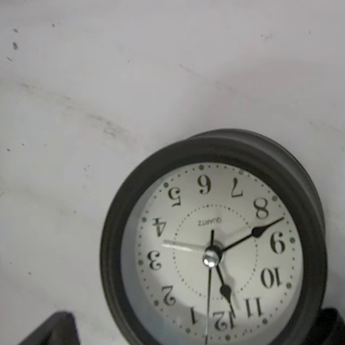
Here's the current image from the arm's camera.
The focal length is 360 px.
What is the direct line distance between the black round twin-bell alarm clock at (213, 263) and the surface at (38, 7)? 5.9 in
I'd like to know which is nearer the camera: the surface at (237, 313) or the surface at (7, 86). the surface at (237, 313)
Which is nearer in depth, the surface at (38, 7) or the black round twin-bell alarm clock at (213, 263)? the black round twin-bell alarm clock at (213, 263)
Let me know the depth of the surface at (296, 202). 4.7 in
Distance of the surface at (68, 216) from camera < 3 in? no
